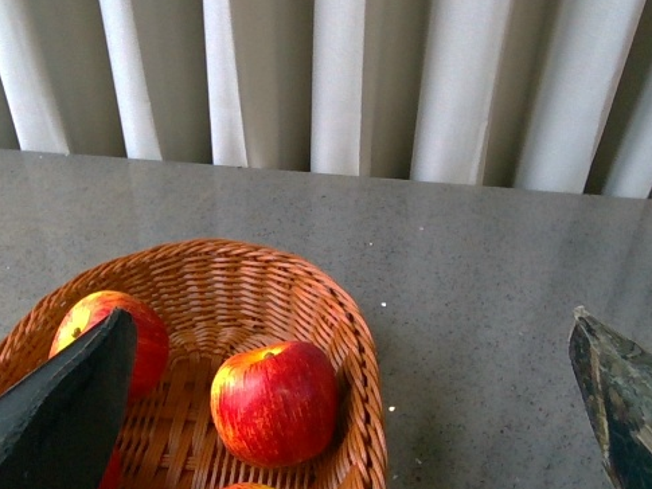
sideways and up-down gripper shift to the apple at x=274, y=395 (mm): 21 to the left; 155 down
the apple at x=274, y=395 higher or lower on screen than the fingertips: lower
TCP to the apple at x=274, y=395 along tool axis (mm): 120
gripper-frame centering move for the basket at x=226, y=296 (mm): 67 to the left; 204 down
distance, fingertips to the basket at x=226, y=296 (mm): 342
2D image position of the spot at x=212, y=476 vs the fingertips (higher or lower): lower
